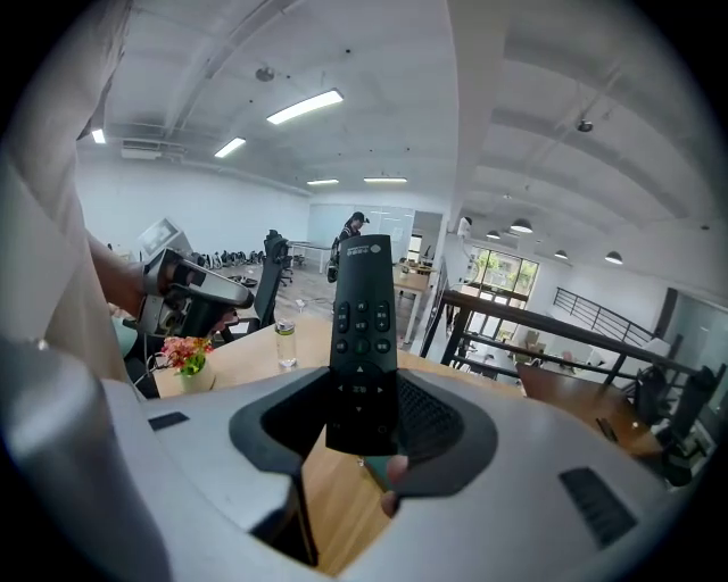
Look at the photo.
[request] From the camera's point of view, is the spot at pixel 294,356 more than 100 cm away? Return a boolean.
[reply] false
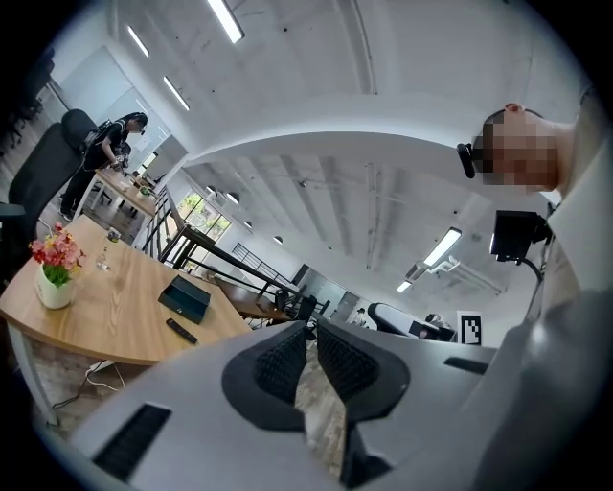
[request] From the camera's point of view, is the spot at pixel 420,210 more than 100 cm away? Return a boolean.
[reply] true
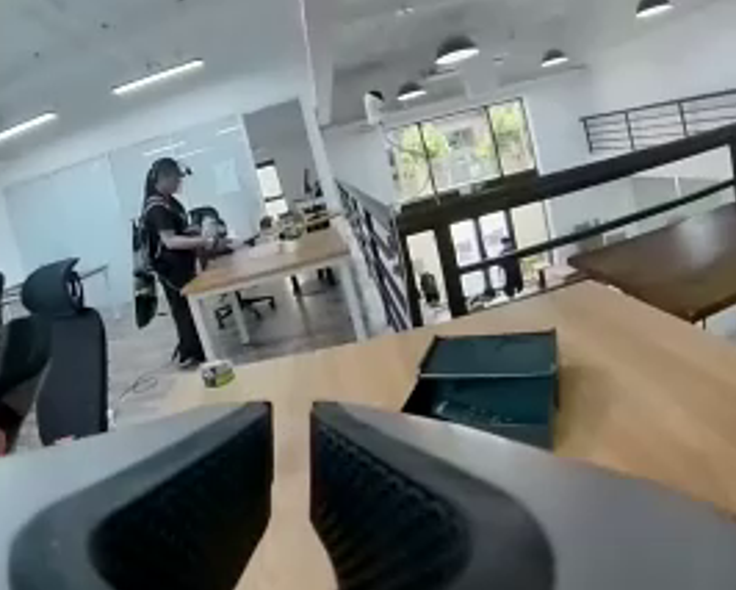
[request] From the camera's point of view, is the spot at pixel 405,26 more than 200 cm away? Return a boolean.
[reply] true
